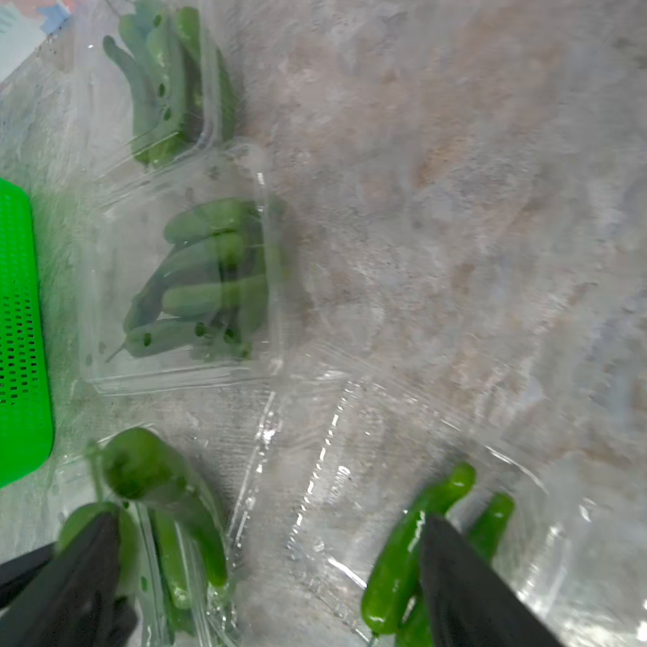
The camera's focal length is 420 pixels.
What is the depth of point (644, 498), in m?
0.181
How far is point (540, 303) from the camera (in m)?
0.207
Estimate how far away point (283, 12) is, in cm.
30.6
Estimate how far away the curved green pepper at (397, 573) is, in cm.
21.0
